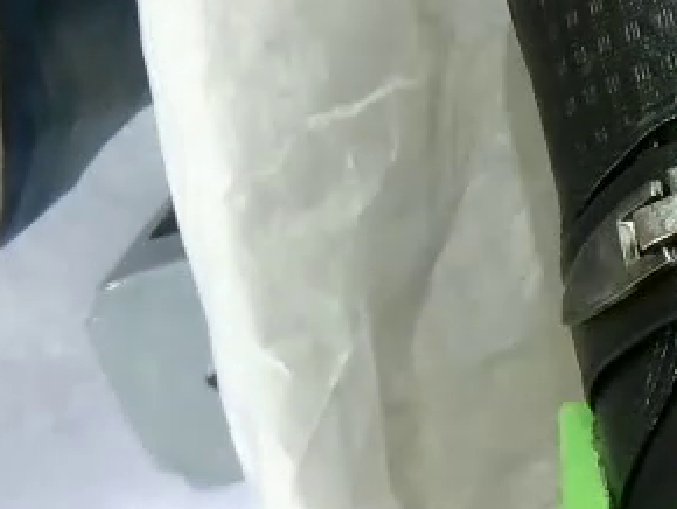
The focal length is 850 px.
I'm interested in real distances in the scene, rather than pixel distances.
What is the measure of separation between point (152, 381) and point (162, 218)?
210 millimetres

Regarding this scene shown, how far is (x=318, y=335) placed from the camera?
14.8 centimetres

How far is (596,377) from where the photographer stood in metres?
0.12

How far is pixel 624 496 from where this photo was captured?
11.1 centimetres

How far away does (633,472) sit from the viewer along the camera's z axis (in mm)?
109

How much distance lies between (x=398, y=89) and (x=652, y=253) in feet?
0.22

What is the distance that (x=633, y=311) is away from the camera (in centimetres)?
10.8

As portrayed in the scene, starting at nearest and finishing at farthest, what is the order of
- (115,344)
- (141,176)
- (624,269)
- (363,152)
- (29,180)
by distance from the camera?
(624,269) < (363,152) < (29,180) < (115,344) < (141,176)

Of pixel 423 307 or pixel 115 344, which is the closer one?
pixel 423 307

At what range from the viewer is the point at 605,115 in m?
0.11

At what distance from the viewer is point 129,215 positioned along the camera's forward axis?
4.229ft

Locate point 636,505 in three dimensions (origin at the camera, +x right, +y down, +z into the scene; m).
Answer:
(0.040, 0.035, 0.108)

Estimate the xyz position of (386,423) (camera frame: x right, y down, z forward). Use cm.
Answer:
(0.9, 3.3, 16.6)

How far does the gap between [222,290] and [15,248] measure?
133.6cm

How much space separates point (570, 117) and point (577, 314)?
0.03m

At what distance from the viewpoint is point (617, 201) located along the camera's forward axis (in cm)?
11.1

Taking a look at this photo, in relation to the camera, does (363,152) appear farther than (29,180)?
No

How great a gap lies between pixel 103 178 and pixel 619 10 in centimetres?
123.7

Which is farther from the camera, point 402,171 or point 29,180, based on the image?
point 29,180

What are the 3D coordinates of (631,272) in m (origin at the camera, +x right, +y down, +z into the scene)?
(0.039, 0.002, 0.108)

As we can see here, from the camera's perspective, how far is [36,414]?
4.898ft

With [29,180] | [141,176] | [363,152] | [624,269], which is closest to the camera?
[624,269]

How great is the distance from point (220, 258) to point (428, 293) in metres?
0.05
